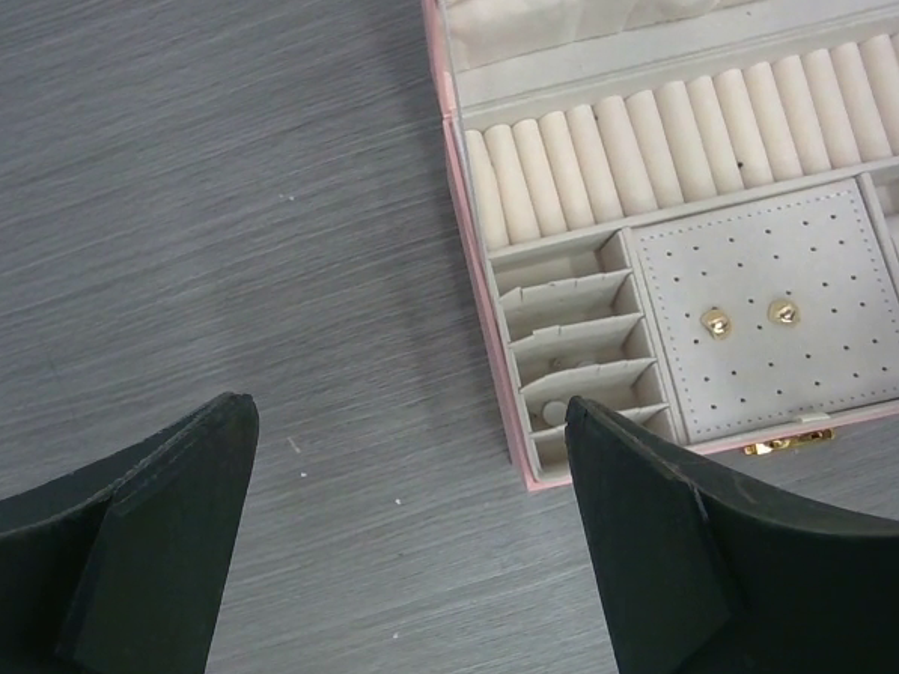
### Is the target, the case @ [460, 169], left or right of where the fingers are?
Right.

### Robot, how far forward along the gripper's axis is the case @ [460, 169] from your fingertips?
Around 5.7 inches.

